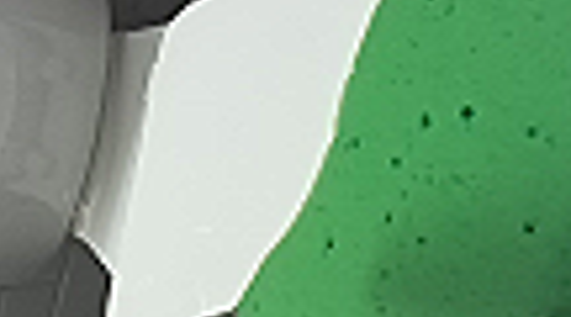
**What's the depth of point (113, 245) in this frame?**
478 millimeters

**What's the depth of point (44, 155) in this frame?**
443 millimeters

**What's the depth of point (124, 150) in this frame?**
463 millimeters

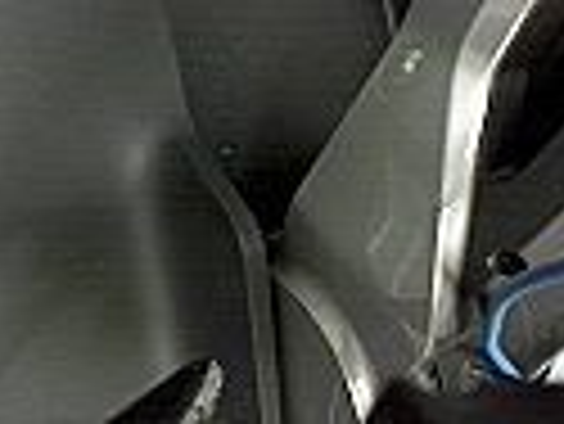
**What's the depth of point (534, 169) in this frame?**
140 millimeters

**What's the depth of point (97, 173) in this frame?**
164 millimeters

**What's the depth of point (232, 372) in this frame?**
179 millimeters

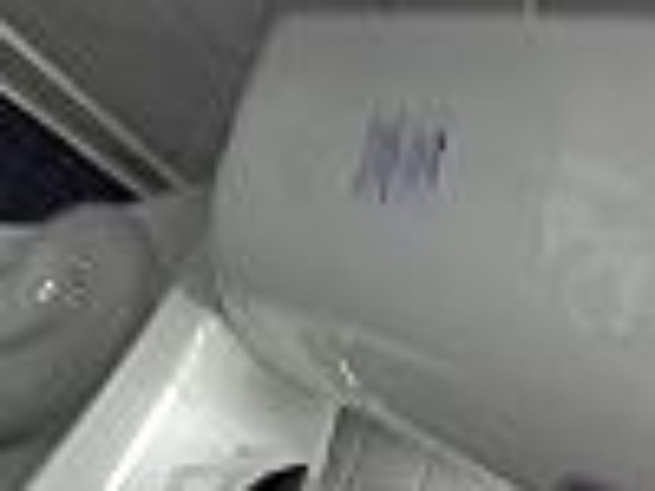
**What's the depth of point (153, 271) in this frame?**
492 millimeters

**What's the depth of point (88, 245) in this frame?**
518 millimeters

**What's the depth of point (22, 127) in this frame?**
671 millimeters

